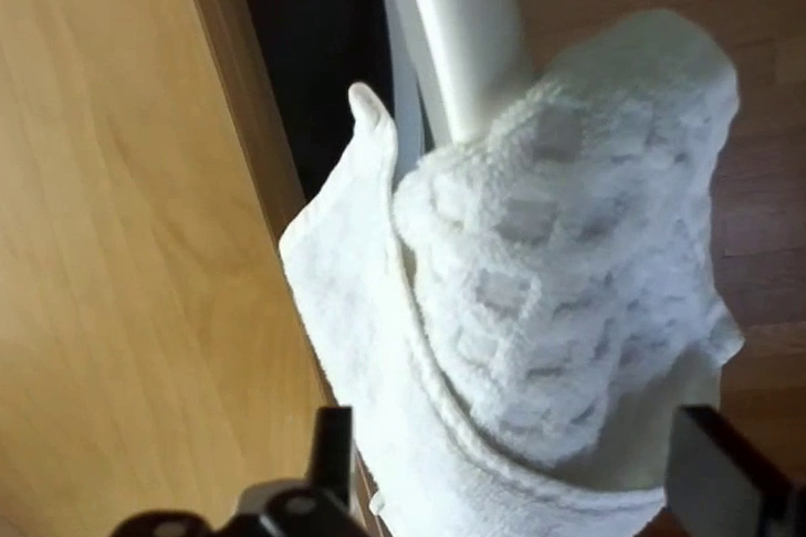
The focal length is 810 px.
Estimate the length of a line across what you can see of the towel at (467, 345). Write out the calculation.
True size ≈ 13.6 cm
Opposite edges: (328, 381), (713, 284)
Size in pixels = √((713 - 328)² + (381 - 284)²) = 397 px
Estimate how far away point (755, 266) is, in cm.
110.3
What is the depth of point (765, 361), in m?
1.18
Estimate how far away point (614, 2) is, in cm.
96.9
